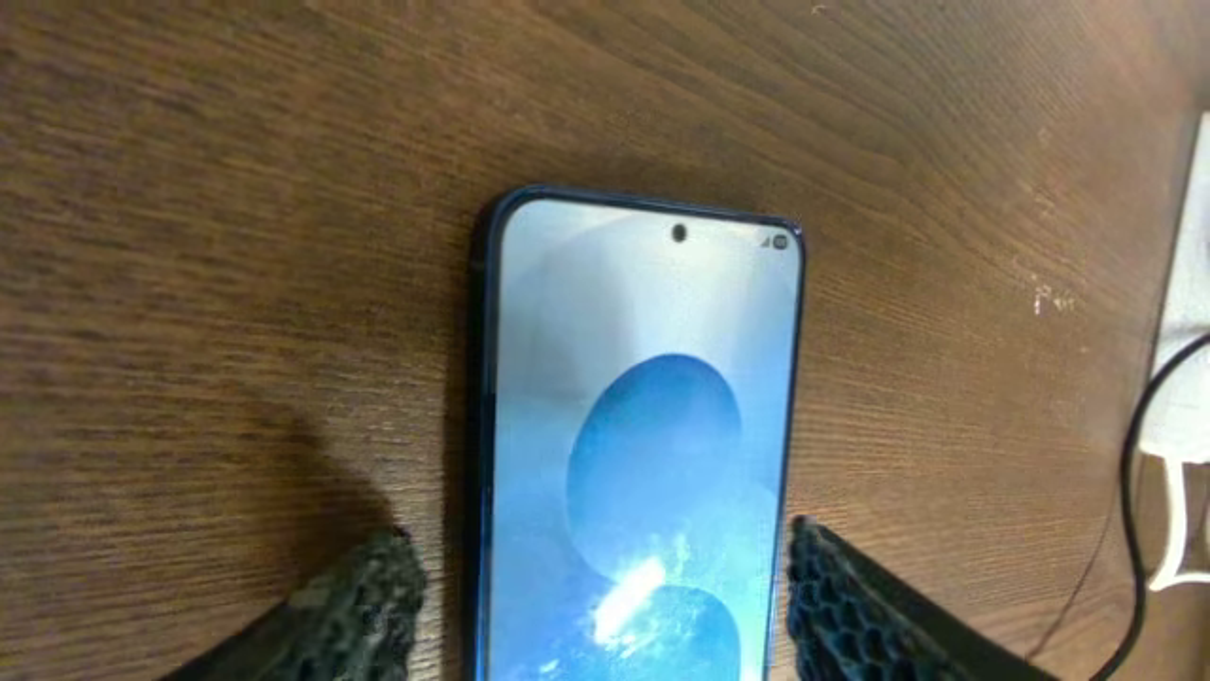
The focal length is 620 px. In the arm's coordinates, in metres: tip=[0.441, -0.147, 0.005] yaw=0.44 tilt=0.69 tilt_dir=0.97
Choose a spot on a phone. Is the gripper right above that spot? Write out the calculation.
Phone: at (634, 436)
Spot straight below the gripper: (557, 528)
Offset right in the image ≈ 0.017 m
Offset up in the image ≈ 0.014 m
Image right, in the arm's axes = (cos(yaw), sin(yaw)) = (cos(0.44), sin(0.44)) = (0.905, 0.426)
Image up, in the arm's axes = (-sin(yaw), cos(yaw)) = (-0.426, 0.905)
Move = offset right × image right + offset up × image up = 0.017 × (0.905, 0.426) + 0.014 × (-0.426, 0.905) = (0.009, 0.020) m
New position = tip + move = (0.441, -0.147) + (0.009, 0.020) = (0.450, -0.127) m
Length of the move = √(0.009² + 0.020²) = 0.022 m
Lined up (within 0.02 m)? 0.022 ≥ 0.02, so no
